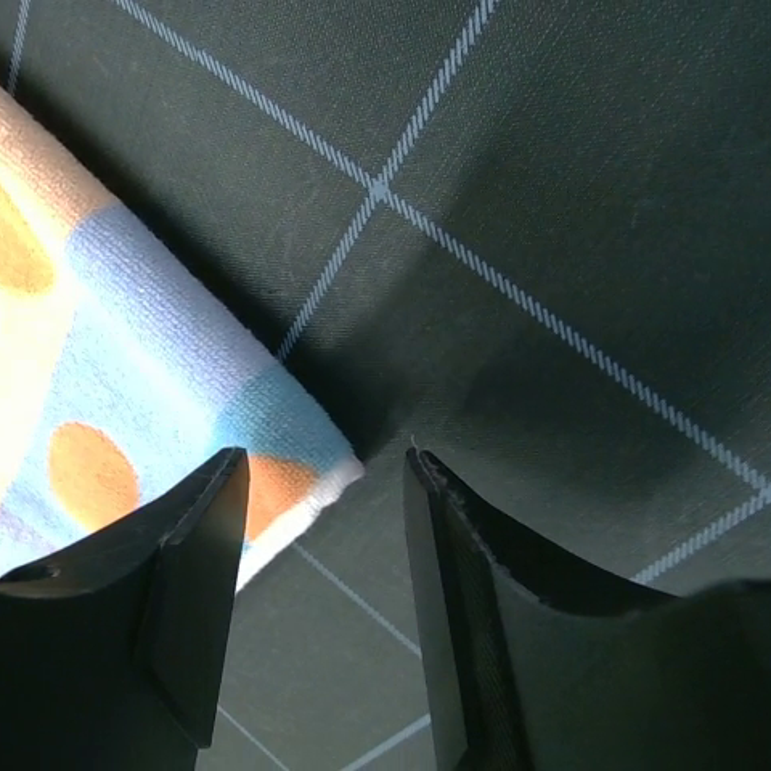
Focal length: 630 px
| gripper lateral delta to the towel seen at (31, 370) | left by 0.101 m |
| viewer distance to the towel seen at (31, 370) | 0.212 m |
